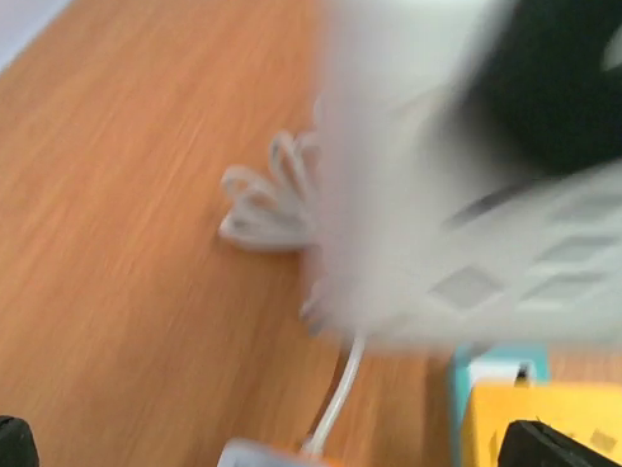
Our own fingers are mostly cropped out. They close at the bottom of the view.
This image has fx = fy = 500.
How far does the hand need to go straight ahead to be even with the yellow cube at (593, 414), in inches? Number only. 3.2
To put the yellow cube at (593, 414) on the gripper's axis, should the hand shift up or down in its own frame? down
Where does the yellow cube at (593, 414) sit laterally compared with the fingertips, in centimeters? right 12.8
